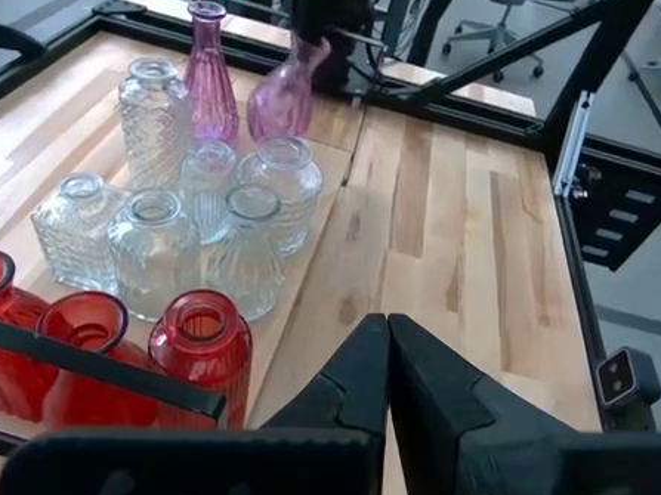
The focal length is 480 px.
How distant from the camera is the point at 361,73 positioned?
74.8cm

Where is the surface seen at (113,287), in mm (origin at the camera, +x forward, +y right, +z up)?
(373, -167, -31)

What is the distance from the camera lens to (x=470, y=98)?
785 mm

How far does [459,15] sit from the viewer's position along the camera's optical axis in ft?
10.451

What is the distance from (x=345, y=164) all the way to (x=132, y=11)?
499 millimetres

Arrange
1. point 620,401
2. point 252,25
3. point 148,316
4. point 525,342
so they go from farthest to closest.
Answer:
point 252,25
point 525,342
point 620,401
point 148,316

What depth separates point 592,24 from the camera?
0.609 meters

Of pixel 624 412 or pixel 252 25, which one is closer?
pixel 624 412

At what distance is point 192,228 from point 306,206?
103 millimetres

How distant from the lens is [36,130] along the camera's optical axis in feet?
1.875

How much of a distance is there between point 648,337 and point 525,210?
1.434 metres

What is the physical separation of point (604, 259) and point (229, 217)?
77.3cm

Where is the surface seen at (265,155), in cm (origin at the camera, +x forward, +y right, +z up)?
(38.9, -5.2, 7.4)

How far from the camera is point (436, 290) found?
50.7 cm

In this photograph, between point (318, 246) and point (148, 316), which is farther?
point (318, 246)

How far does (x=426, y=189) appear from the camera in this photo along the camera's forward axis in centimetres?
62.8

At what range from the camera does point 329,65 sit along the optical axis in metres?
0.724

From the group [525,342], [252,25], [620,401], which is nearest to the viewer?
[620,401]

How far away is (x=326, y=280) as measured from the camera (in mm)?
490

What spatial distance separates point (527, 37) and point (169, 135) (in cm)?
51.3

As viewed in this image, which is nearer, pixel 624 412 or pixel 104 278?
pixel 104 278

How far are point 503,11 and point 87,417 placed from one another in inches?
147.03

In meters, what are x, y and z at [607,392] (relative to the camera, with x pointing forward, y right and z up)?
(0.429, 0.256, -0.134)
